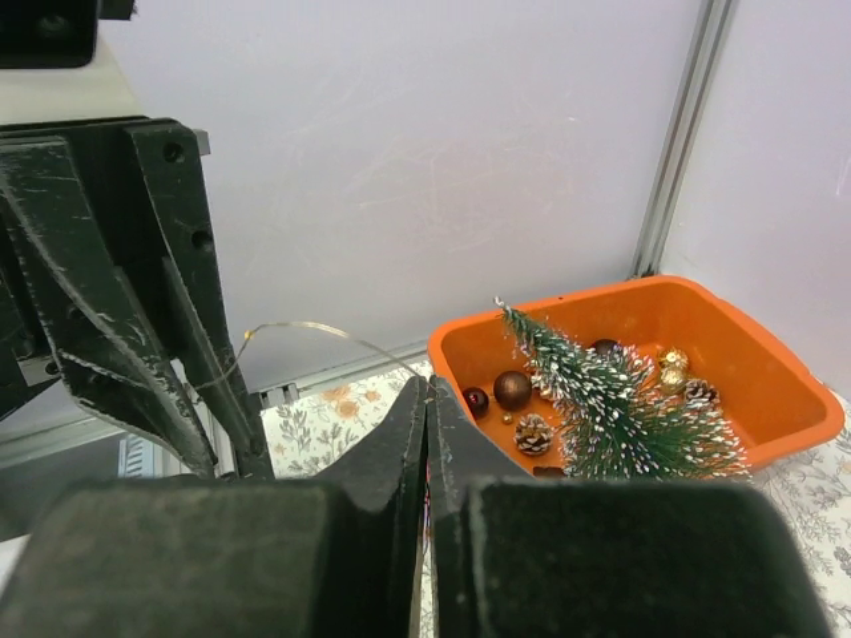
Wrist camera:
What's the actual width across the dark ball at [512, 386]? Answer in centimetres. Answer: 4.5 centimetres
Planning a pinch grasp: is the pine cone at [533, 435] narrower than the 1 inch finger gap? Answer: no
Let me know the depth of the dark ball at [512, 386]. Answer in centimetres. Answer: 63.4 centimetres
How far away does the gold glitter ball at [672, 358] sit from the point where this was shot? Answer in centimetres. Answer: 68.0 centimetres
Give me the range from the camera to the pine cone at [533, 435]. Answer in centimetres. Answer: 59.0 centimetres
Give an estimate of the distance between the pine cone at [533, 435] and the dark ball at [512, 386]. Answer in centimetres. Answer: 6.9 centimetres
